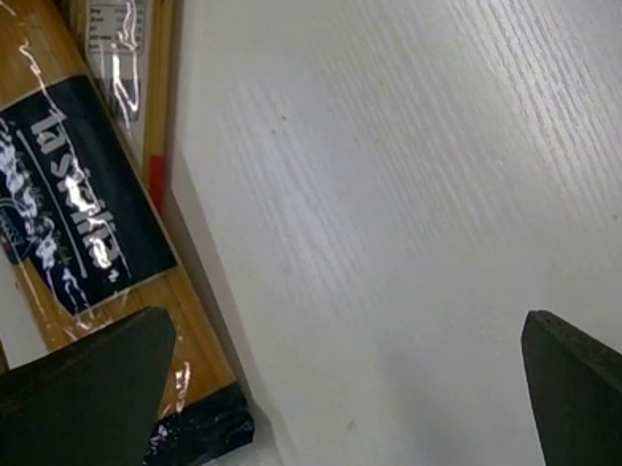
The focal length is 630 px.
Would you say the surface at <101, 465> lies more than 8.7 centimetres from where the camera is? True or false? True.
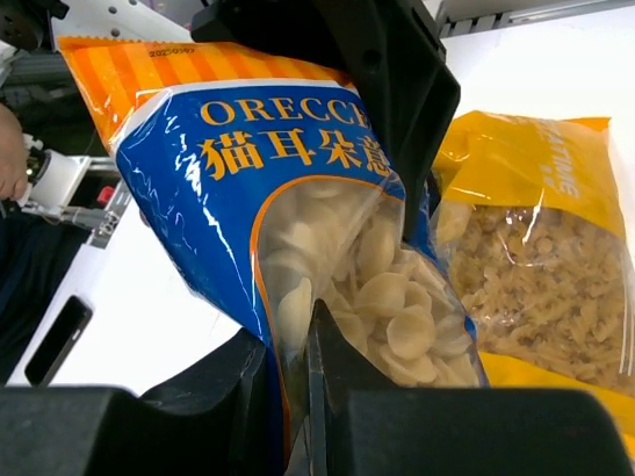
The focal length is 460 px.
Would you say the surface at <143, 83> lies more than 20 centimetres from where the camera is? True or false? False.
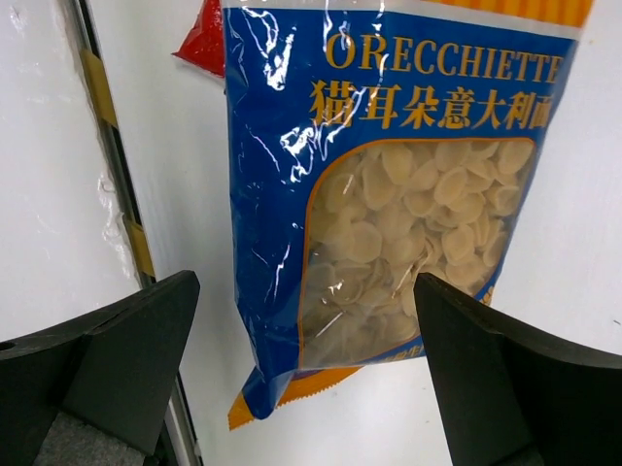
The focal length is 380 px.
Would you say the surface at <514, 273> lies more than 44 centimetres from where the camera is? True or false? False.
